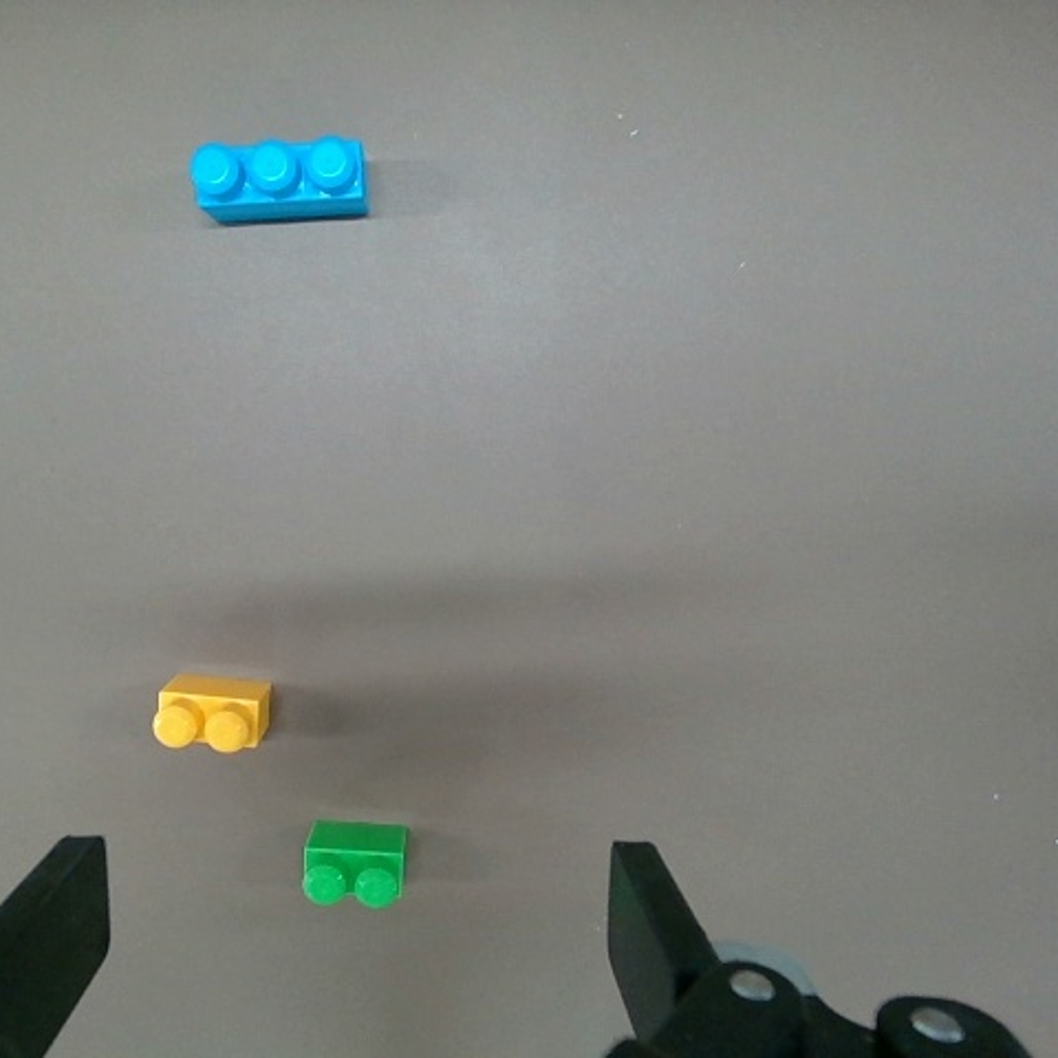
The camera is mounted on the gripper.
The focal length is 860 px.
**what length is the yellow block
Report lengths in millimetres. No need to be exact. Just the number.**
67

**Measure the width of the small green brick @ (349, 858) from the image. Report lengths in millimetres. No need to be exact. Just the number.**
62

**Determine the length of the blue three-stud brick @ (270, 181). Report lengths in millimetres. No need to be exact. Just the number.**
92

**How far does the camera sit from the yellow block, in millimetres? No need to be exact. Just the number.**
517

